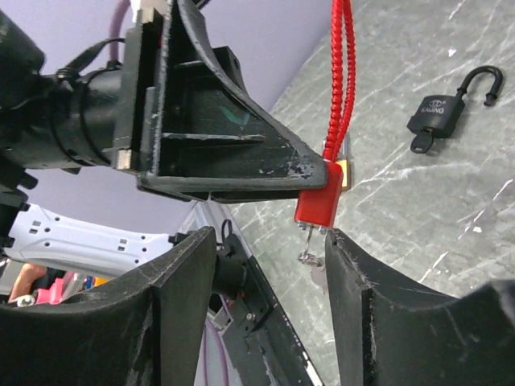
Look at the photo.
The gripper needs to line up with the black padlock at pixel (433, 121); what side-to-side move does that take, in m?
Right 0.186 metres.
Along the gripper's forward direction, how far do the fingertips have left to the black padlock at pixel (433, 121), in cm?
25.8 centimetres.
